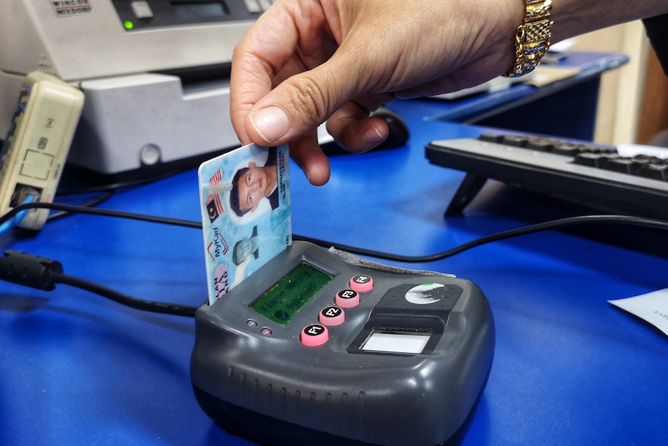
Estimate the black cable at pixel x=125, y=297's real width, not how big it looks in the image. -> Around 5 mm.
